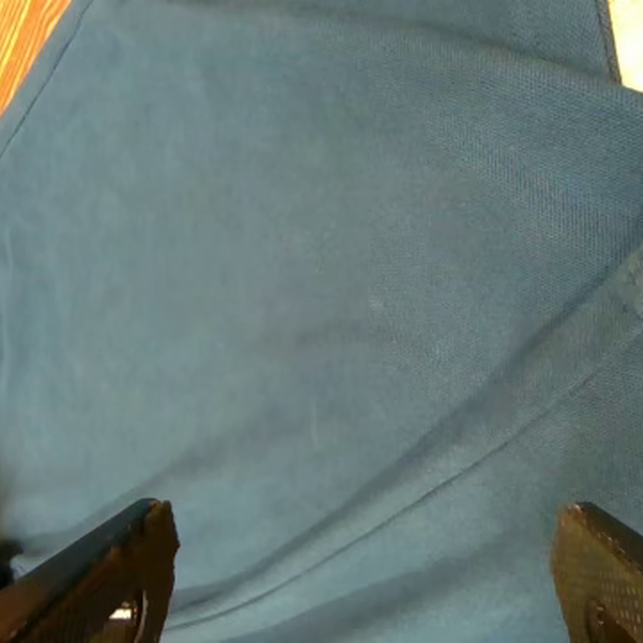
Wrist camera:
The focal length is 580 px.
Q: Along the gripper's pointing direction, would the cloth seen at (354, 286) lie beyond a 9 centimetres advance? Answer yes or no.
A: Yes.
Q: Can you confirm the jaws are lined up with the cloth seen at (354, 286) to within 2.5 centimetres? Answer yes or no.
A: Yes.
